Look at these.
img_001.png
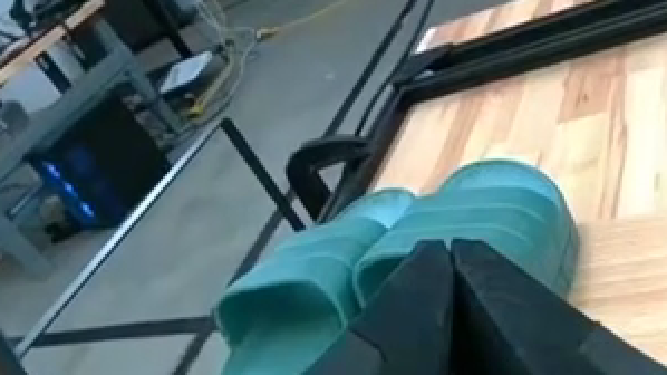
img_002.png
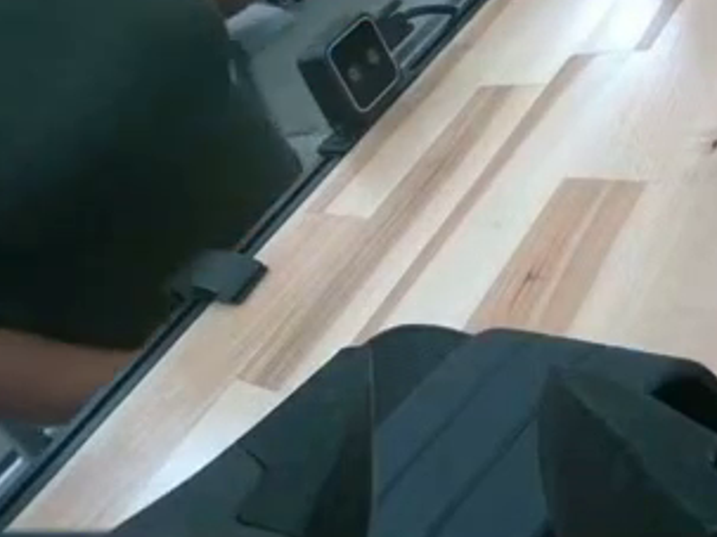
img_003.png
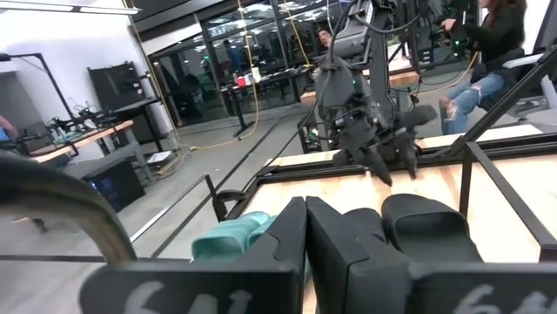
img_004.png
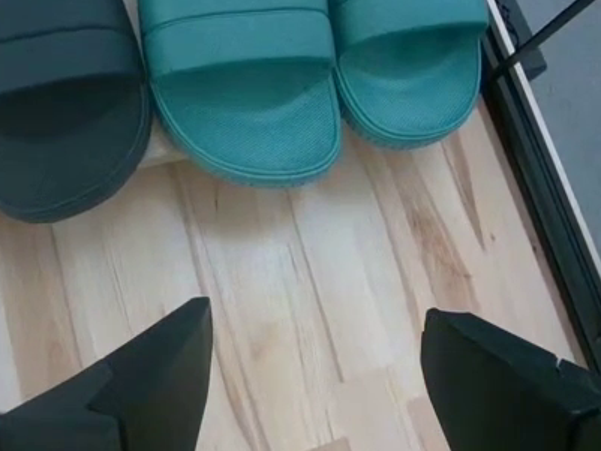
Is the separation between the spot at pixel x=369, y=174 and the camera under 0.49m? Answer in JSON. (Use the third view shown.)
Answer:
{"result": false}
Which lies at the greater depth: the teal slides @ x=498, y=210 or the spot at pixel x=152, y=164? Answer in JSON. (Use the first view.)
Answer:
{"result": "spot at pixel x=152, y=164"}
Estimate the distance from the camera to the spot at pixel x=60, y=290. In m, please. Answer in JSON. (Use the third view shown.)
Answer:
{"result_m": 2.07}
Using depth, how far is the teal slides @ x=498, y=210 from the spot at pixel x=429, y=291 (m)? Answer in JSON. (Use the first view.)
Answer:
{"result_m": 0.32}
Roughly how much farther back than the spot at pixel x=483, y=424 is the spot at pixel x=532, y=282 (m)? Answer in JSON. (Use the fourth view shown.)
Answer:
{"result_m": 0.28}
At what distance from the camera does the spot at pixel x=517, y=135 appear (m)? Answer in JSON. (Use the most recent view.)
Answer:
{"result_m": 0.36}
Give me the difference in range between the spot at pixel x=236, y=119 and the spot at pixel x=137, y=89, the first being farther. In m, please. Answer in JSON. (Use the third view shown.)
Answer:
{"result_m": 1.51}
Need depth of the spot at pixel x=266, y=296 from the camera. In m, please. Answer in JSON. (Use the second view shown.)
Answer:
{"result_m": 0.37}
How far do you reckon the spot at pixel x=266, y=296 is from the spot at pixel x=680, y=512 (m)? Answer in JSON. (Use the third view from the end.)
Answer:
{"result_m": 0.31}
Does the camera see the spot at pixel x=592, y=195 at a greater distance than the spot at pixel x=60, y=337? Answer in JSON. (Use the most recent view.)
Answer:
{"result": true}
